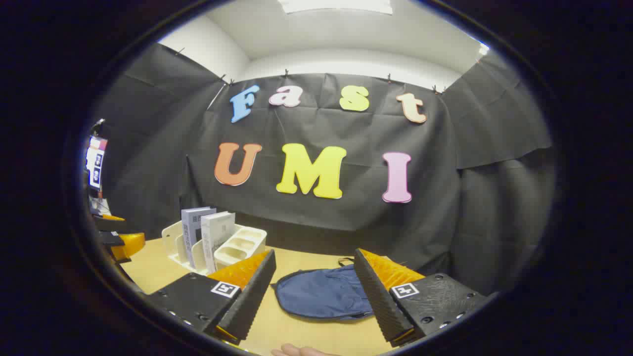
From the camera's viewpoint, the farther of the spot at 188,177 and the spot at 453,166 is the spot at 188,177.
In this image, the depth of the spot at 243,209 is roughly 92.0 centimetres.
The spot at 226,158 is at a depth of 100.9 centimetres.
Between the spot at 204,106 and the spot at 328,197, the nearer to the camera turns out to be the spot at 328,197.
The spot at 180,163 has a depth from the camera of 98.5 centimetres.
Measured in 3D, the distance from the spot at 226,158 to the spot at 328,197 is 77.3 centimetres.
